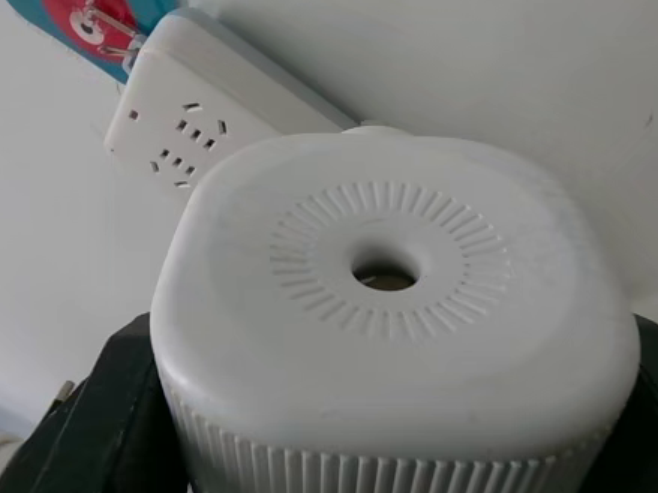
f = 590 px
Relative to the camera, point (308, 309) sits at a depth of 7 cm.
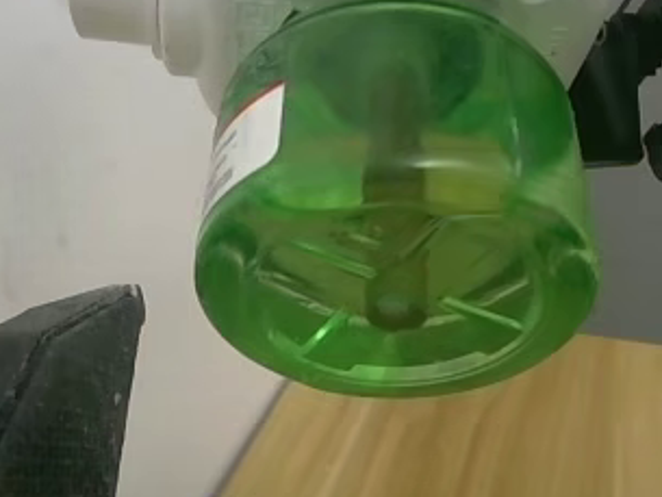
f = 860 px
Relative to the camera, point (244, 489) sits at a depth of 43 cm.
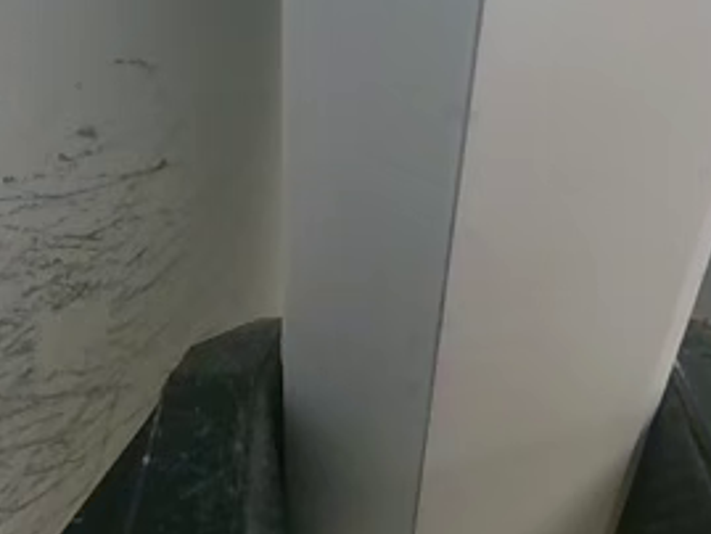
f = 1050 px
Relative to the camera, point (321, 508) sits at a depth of 8 cm.
